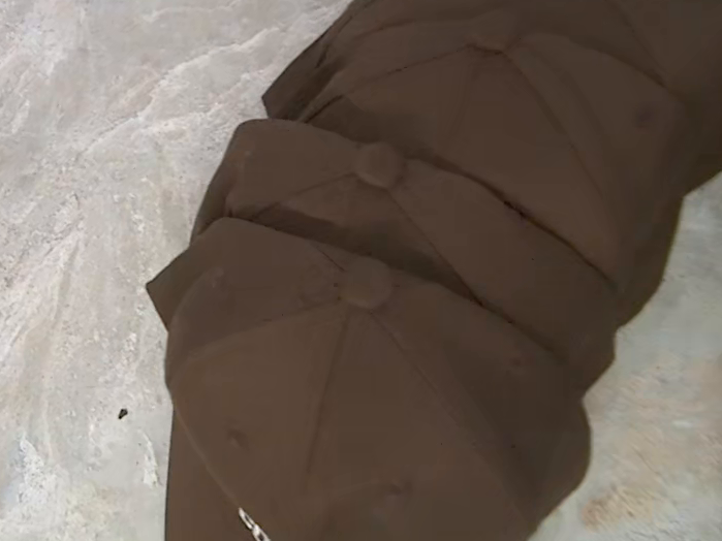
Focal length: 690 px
Between point (681,156) and point (499,368), how far is it? [centimetres] Number only.
10.7
Verify: point (681,156) has smaller depth from the camera than point (334,320). Reply YES or NO.
NO.
Camera-to-point (347,214) range? [centimetres] Number only.
24.2
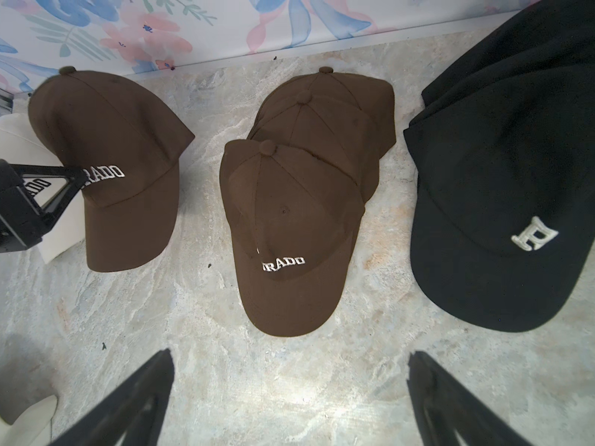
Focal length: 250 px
Between point (306,177) and point (395,425), how far is it? [centimetres] Number only.
30.3
Verify: point (475,382) has smaller depth from the camera than point (530,231). Reply YES or NO.
NO.
Camera-to-point (585,15) range? [centimetres] Number only.
20.2
